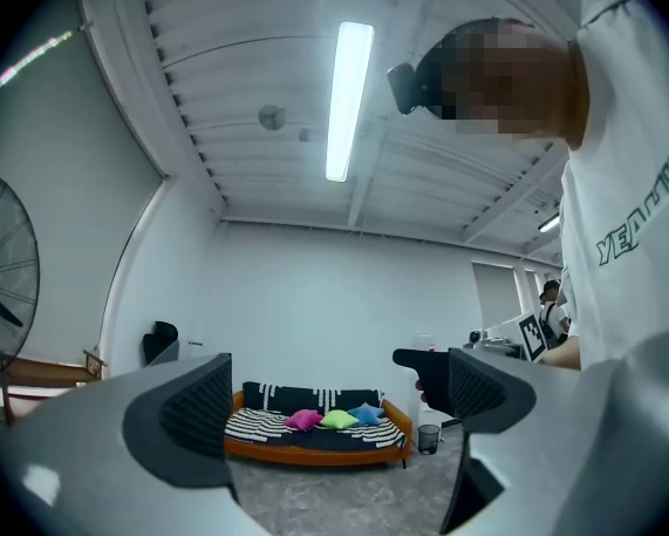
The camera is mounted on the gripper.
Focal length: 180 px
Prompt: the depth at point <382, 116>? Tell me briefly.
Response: Looks like 1.03 m.

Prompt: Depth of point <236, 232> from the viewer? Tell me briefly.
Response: Looks like 2.41 m.

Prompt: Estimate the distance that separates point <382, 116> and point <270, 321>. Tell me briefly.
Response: Straight line: 2.28 m.

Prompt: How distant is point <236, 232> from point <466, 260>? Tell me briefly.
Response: Best guess: 3.72 m.

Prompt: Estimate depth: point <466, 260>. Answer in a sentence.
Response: It's 2.56 m away.

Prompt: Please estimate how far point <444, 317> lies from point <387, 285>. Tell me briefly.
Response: 0.96 m

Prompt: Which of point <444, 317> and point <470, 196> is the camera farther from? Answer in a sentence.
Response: I'd go with point <444, 317>.

